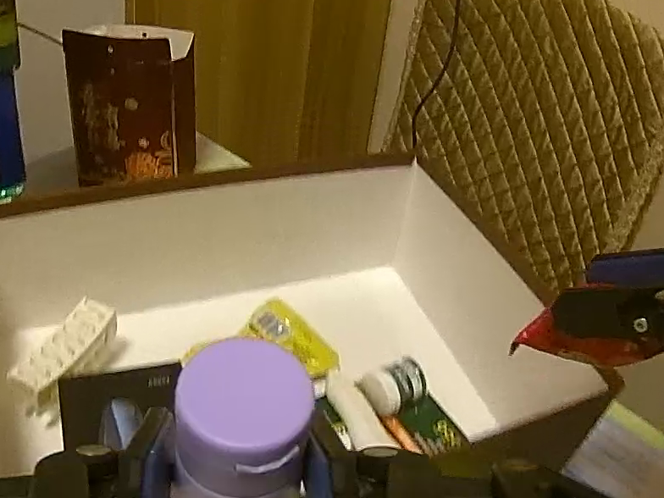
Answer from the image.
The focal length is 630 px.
If the fingers spread to 0.06 meters, is the purple cap seen at (x=245, y=395) narrow enough for them?
Answer: yes
Moving the purple cap seen at (x=245, y=395) horizontally to reach the dark package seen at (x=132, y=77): right or left?
Answer: left
The dark package stays put while the purple cap seen at (x=245, y=395) is moved to it. Is that move closer to the camera or farther from the camera?
Answer: farther
Measured from the dark package, is the purple cap seen at (x=245, y=395) up or down in the camera frame?
Answer: down
